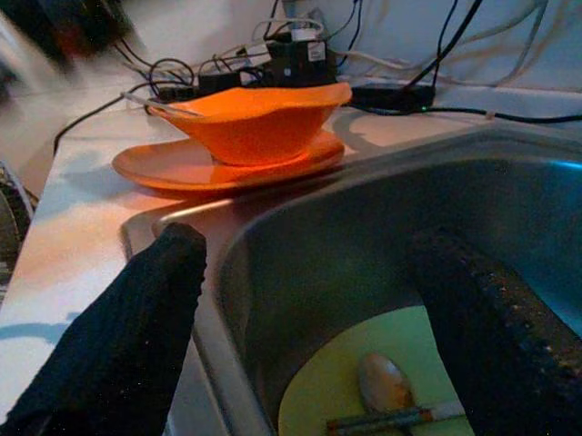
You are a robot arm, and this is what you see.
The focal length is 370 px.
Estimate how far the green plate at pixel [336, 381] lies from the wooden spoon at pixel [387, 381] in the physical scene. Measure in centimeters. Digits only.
4.3
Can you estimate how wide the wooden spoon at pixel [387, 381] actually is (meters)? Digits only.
0.040
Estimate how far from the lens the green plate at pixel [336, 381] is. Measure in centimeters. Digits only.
31.7
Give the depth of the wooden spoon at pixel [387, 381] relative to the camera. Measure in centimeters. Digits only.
30.4
